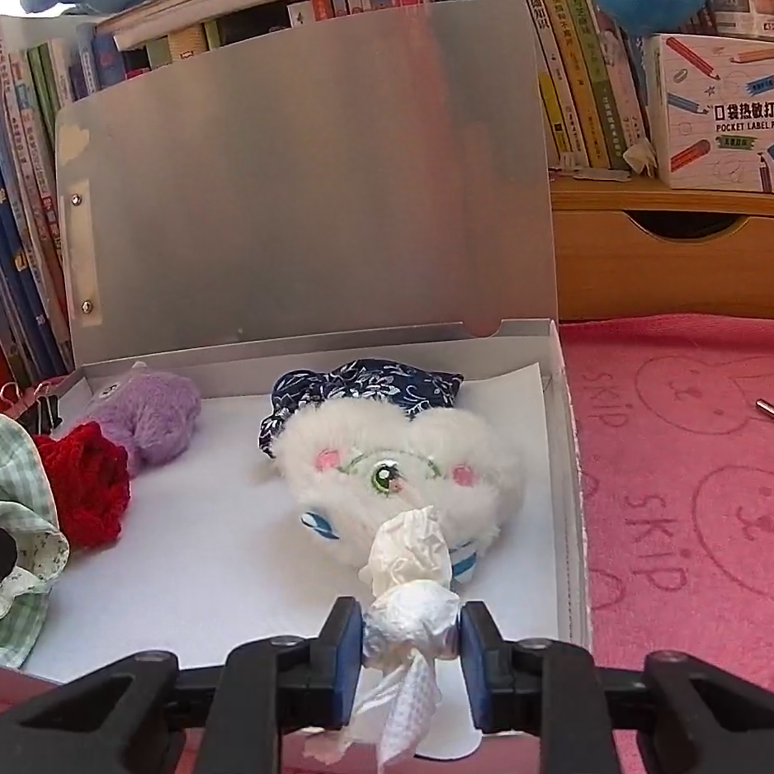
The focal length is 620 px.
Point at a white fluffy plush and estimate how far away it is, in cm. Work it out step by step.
Location: (407, 470)
Endpoints: (282, 474), (521, 502)
Span in the image = √((521 − 282)² + (502 − 474)²) = 241 px
Actual span ≈ 8.6 cm
Depth = focal length × actual span / span in the image = 620 × 8.6 / 241 = 22.1 cm
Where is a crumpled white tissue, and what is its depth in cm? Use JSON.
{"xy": [411, 593], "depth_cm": 14.2}
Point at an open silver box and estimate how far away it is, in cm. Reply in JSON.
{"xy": [568, 470], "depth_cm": 21.5}
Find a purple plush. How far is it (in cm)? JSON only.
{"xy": [151, 417], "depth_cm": 29.5}
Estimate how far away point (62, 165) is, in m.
0.33
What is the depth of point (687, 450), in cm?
26.0
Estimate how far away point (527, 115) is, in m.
0.28
